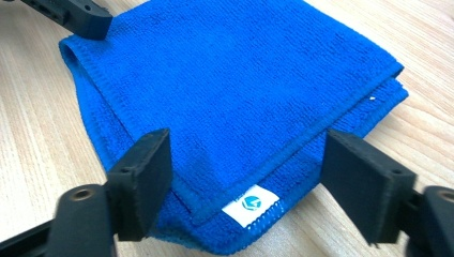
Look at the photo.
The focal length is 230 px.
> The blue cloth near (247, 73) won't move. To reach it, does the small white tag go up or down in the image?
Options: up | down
up
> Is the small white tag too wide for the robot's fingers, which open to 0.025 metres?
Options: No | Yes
No
